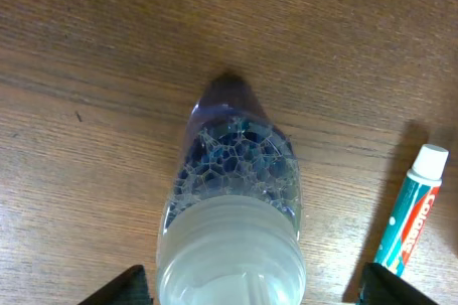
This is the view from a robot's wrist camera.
distance from fingertips to the toothpaste cap (centimeters)? Round it. Number only.
16

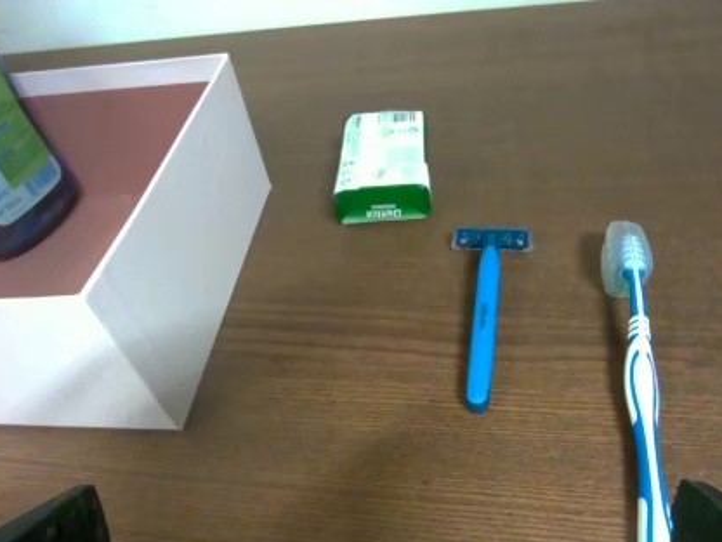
distance from fingertips to the blue-and-white toothbrush at x=629, y=261 (centimeters)? Round it. Number only.
22

